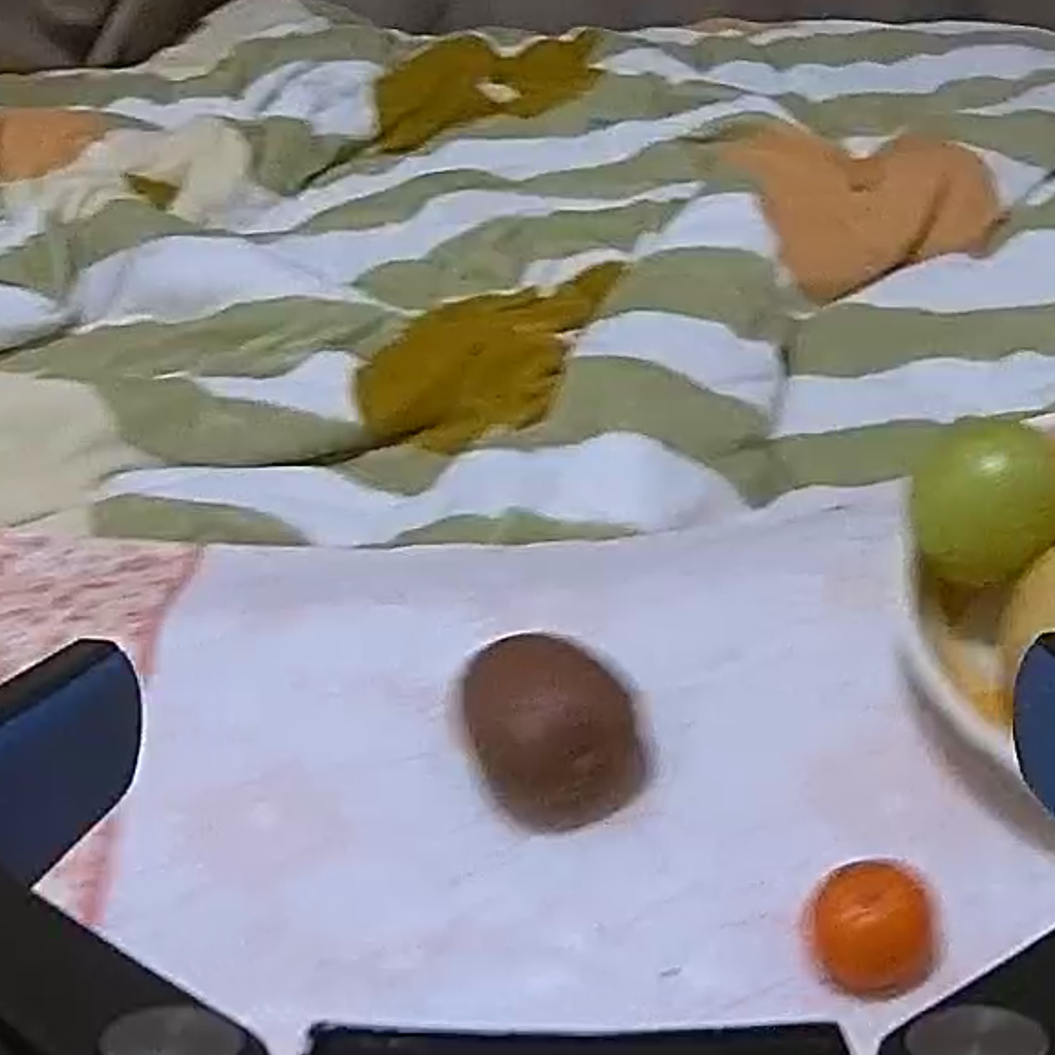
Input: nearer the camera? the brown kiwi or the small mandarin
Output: small mandarin
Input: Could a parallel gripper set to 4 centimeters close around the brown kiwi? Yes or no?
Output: No.
